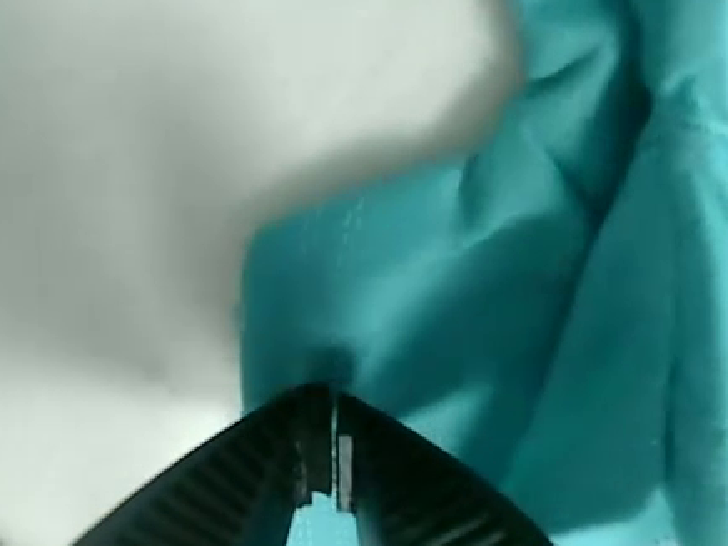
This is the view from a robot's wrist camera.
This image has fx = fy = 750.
Measure how far the teal shirt at (573,239) and the spot at (379,363) are from each other. Measure in millimeters. Digits only. Answer: 35
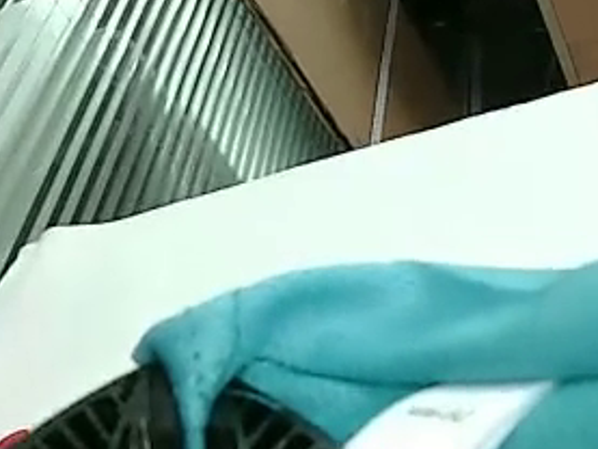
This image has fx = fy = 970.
Measure how far the spot at (422,113) and the spot at (417,191) are from each other. Measure in millimeters. Digits only. Answer: 1265
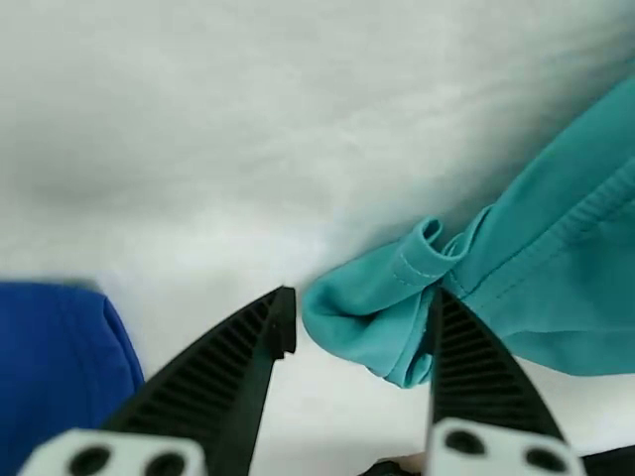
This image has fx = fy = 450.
Measure how far the spot at (420,59) and the dark blue shirt at (49,366) are from each other. Measure in millimeters. Digits only. Answer: 167
